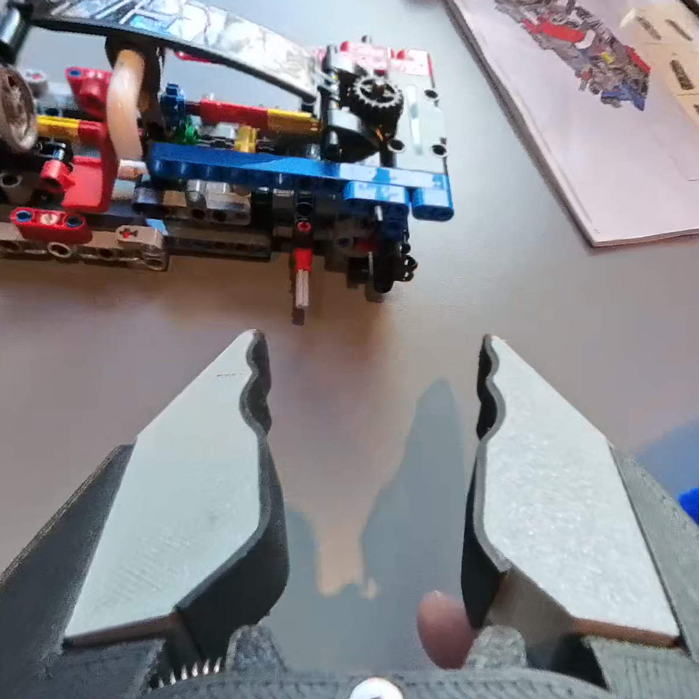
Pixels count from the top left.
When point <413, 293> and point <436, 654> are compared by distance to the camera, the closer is point <436, 654>.
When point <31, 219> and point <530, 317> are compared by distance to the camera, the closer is point <31, 219>.
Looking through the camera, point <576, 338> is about 8.1 inches away.
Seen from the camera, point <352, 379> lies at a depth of 7.2 inches.
